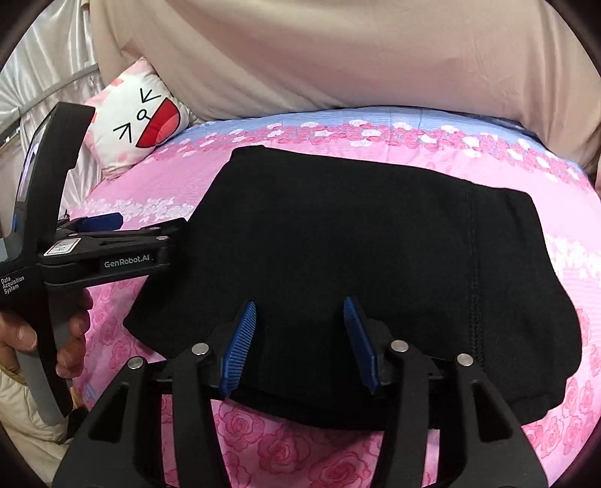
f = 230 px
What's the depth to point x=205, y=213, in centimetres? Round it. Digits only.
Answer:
19
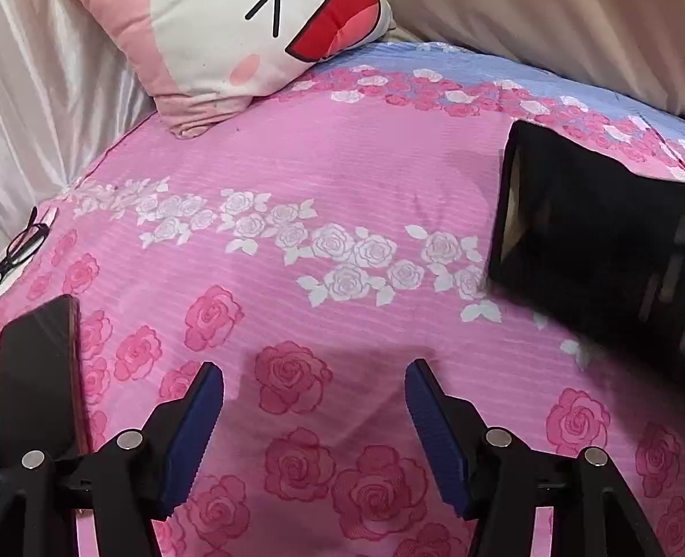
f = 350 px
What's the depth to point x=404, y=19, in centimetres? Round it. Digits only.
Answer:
43
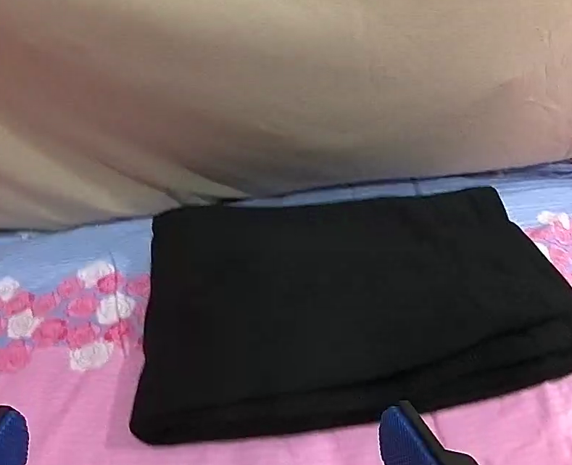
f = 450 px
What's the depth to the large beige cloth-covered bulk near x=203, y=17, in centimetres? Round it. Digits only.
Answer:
28
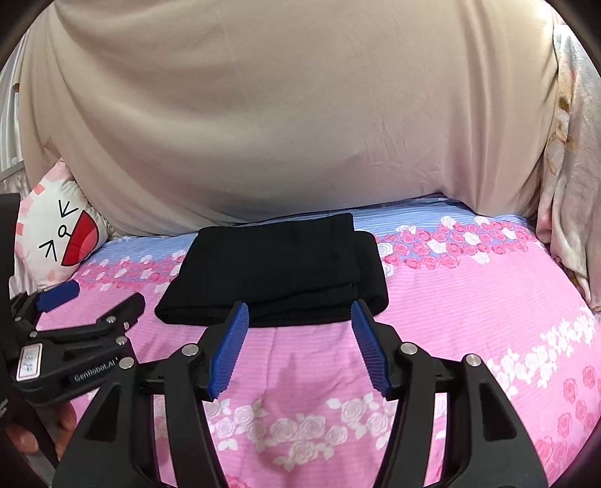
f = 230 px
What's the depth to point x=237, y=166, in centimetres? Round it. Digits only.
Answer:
36
